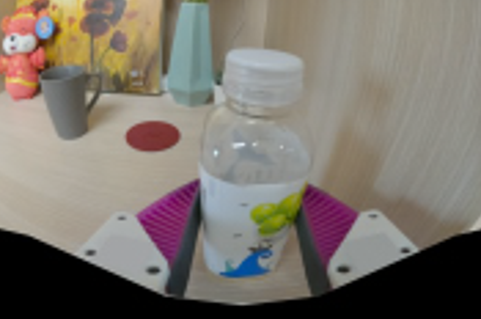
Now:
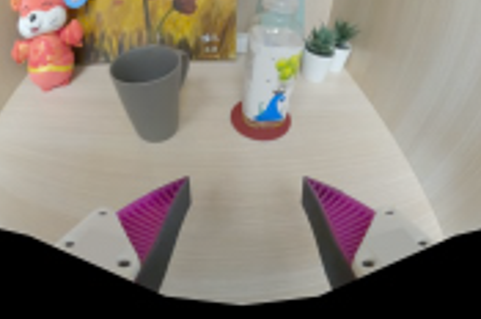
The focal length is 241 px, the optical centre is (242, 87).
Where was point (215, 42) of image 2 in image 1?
[141, 77]
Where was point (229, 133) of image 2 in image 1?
[120, 142]
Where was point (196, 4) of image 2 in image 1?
[127, 43]
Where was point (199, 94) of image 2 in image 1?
[114, 115]
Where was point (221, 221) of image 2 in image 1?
[77, 195]
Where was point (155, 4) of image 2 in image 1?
[98, 42]
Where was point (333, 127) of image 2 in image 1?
hidden
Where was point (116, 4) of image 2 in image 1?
[72, 40]
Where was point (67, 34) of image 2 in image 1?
[34, 57]
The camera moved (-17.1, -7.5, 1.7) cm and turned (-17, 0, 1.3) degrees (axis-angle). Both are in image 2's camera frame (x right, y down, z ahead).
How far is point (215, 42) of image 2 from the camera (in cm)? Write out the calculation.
Match in image 1: (141, 77)
Lens distortion: too large to triangulate
Depth by eye ≈ 44.8 cm
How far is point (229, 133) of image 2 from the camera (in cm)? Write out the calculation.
Match in image 1: (120, 142)
Lens distortion: too large to triangulate
Depth by eye ≈ 32.8 cm
